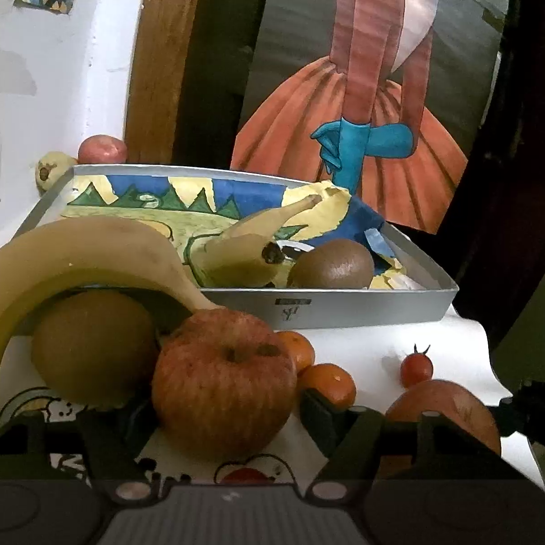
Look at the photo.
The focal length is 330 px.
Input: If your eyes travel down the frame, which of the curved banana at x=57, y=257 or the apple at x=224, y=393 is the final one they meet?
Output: The apple
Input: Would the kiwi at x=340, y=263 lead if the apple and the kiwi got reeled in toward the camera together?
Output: No
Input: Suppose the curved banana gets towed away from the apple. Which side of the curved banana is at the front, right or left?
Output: Left
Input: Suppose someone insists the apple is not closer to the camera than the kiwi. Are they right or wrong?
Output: Wrong
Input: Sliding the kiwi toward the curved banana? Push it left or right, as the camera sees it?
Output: Left
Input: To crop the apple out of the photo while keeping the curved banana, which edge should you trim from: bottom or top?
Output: Bottom
